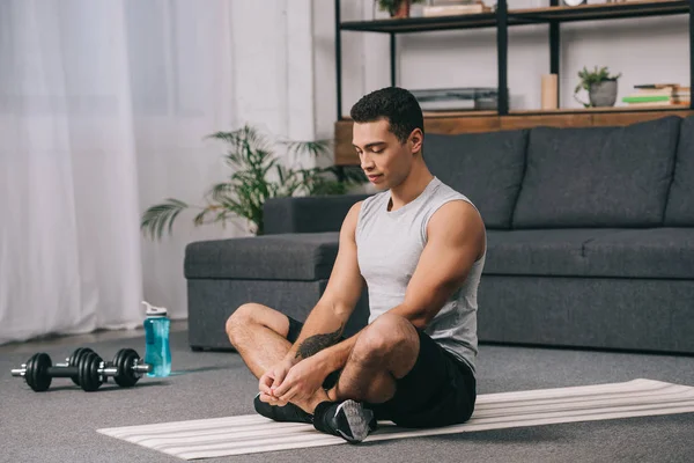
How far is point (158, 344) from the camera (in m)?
4.035
